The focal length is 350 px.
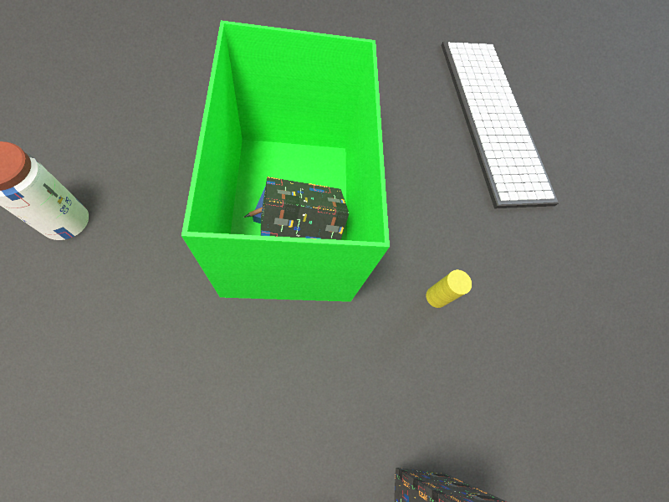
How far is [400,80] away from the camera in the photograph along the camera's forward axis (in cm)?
75.8

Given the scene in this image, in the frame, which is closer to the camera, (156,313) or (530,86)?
(156,313)

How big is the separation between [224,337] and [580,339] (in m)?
0.573

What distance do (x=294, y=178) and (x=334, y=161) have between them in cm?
8.4

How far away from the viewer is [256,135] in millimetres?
630

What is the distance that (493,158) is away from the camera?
2.265ft

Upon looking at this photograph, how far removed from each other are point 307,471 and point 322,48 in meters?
0.561

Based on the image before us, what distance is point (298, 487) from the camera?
45.0 cm

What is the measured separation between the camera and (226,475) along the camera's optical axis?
0.444m

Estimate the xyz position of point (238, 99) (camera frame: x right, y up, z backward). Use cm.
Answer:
(-15.2, 23.9, -55.6)

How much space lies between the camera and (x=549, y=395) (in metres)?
0.539

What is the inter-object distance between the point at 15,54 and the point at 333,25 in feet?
2.045

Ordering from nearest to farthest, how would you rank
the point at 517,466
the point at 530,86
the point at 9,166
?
the point at 9,166 < the point at 517,466 < the point at 530,86

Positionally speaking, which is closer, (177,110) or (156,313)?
(156,313)

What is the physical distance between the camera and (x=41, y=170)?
0.437 metres

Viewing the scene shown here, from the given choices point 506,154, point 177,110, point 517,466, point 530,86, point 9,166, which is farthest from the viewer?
point 530,86

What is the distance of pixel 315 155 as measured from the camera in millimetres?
649

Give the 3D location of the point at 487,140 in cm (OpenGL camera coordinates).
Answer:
(30.7, 22.0, -70.2)

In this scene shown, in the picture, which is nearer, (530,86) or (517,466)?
(517,466)

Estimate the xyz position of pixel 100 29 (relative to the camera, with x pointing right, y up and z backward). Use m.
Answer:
(-0.466, 0.441, -0.699)

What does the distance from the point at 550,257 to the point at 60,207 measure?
0.784 m

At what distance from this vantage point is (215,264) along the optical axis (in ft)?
1.309

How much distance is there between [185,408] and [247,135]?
0.450 metres
